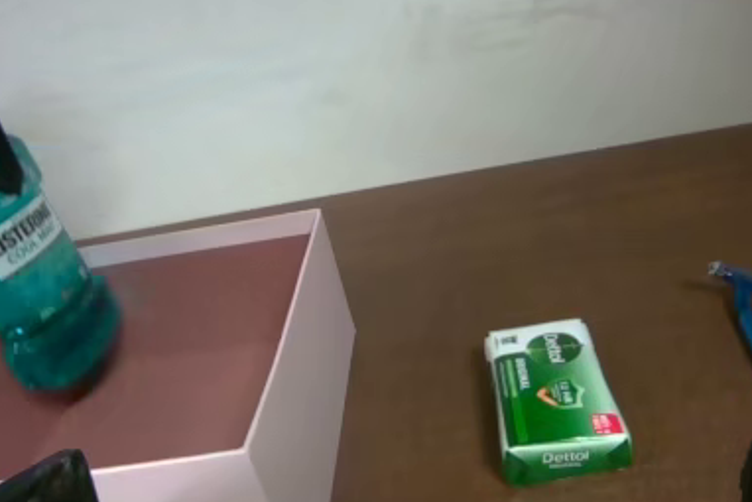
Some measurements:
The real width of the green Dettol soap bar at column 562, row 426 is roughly 5 cm.
